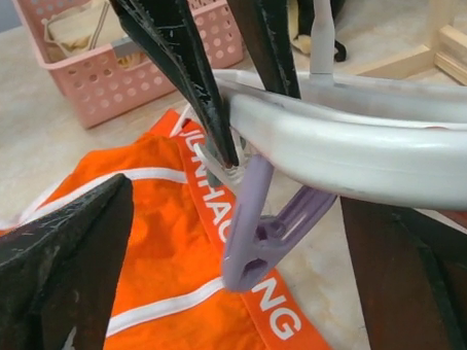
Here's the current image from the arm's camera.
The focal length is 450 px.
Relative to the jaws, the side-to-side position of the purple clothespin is 0.3 inches to the right.
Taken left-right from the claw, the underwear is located 1.4 inches to the left.
